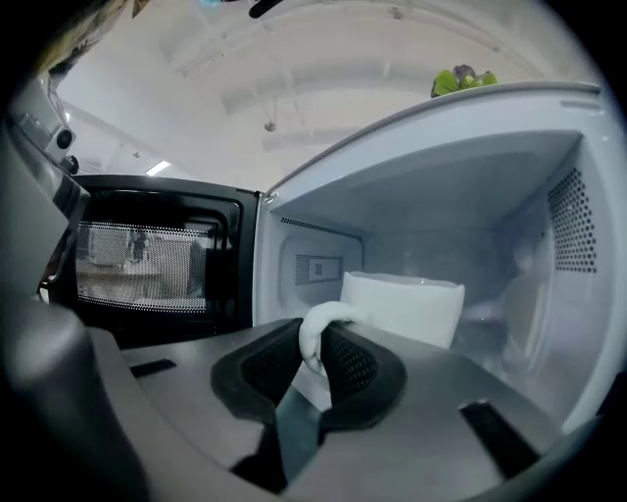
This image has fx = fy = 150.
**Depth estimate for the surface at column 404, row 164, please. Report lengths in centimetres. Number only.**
7.8

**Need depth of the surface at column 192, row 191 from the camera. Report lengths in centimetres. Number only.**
15.0

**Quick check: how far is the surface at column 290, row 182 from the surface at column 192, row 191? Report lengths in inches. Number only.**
5.1

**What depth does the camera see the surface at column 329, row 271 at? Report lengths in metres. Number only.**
0.311

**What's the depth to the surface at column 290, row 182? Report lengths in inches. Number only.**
6.4

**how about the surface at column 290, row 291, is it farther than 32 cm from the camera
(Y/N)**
N.

